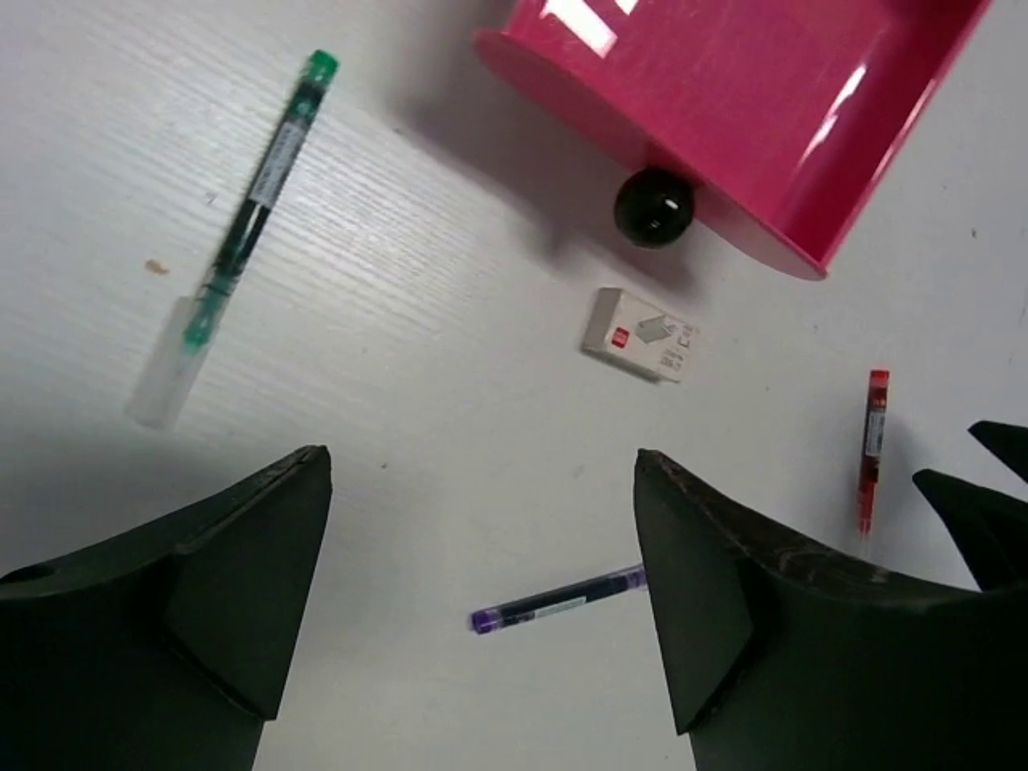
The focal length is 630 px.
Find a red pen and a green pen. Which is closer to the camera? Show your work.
Red pen: pixel (879, 376), depth ≈ 41.5 cm
Green pen: pixel (166, 384), depth ≈ 21.6 cm
Depths: 21.6 < 41.5
Closer to the camera: green pen
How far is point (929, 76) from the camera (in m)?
0.259
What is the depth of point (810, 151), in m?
0.279
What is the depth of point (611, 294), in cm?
29.3
